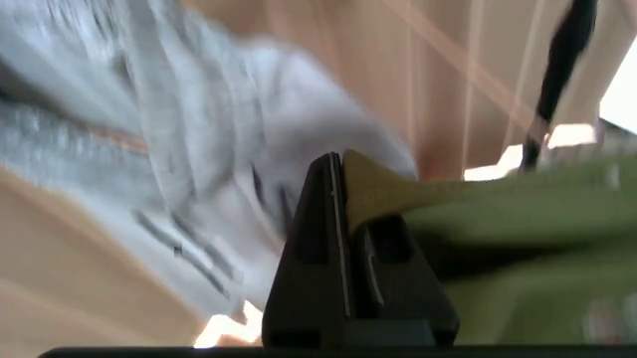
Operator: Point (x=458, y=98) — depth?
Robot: Approximately 65.6 cm
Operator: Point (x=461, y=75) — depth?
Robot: Approximately 61.7 cm
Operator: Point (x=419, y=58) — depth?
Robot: Approximately 56.2 cm
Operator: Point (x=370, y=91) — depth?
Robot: Approximately 57.4 cm
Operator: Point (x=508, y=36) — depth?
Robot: Approximately 59.4 cm
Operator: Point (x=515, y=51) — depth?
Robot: Approximately 62.5 cm
